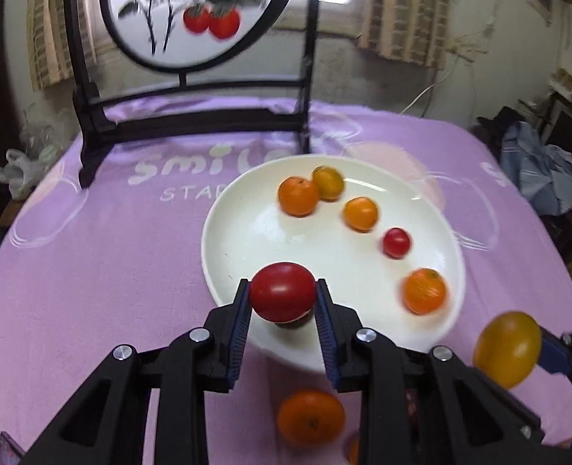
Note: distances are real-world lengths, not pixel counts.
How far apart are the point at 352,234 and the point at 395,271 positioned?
61mm

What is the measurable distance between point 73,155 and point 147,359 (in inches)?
18.35

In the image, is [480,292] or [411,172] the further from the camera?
[411,172]

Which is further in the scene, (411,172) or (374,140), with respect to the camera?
(374,140)

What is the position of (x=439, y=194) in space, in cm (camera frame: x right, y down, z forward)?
(21.7, -5.2, 31.4)

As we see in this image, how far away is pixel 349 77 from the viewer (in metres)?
0.851

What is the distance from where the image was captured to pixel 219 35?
22.8 centimetres

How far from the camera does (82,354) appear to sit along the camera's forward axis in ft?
0.514

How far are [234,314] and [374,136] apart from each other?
395mm

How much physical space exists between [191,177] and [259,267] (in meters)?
0.160

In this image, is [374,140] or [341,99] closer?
[374,140]

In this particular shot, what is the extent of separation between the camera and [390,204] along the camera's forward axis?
290mm

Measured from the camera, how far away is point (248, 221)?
10.31 inches

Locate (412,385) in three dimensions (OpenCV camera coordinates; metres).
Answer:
(0.041, 0.050, 0.065)

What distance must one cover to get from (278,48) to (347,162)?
73.6cm

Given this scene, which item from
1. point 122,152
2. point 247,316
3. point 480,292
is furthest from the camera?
point 122,152

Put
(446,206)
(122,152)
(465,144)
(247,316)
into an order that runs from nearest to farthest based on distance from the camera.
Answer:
(247,316), (446,206), (122,152), (465,144)

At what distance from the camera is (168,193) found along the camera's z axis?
0.946ft

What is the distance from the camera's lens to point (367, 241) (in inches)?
10.26

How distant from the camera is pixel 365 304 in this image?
21.4 centimetres

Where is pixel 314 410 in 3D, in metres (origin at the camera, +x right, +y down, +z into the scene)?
(0.018, 0.111, 0.131)

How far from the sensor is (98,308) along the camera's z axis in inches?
7.44

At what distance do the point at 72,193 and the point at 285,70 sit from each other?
837 millimetres
